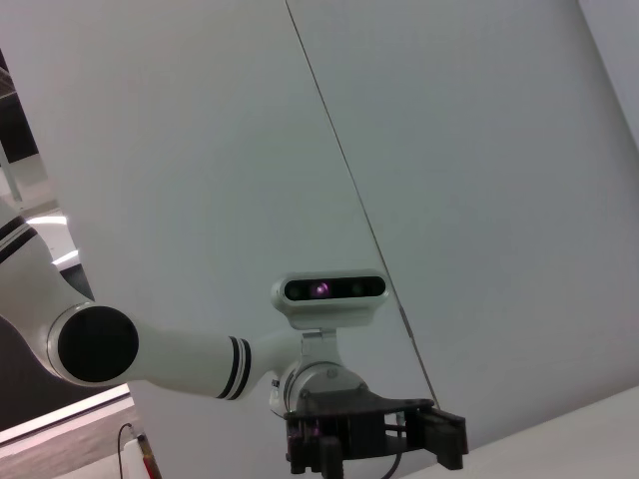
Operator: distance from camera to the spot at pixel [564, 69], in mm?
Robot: 861 mm
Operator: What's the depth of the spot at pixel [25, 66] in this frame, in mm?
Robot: 855 mm
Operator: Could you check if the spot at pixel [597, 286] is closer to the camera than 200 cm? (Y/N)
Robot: Y
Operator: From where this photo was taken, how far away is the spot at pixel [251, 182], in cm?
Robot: 86.1 cm
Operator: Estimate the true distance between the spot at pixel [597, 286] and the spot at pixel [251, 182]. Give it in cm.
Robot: 51.0 cm
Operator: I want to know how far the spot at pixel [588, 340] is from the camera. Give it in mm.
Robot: 852 mm
